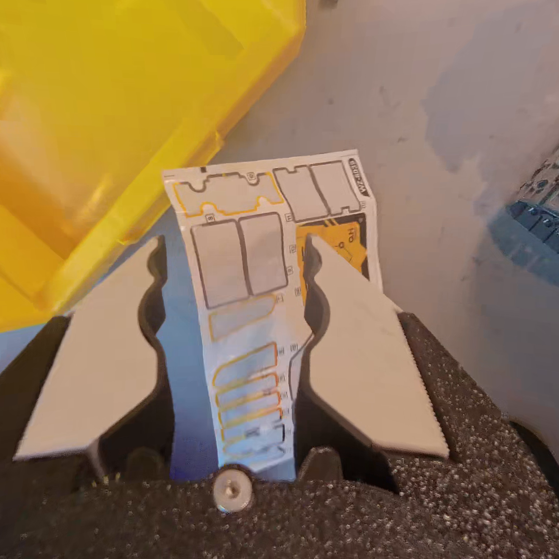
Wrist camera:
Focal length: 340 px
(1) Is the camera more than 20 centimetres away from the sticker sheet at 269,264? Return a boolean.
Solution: false
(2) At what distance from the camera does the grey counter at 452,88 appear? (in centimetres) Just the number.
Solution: 22.1
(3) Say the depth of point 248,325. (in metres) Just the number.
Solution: 0.157
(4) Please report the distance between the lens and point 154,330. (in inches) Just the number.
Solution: 3.8
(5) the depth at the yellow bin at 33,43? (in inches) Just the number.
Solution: 7.7
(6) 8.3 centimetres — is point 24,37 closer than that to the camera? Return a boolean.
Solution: false
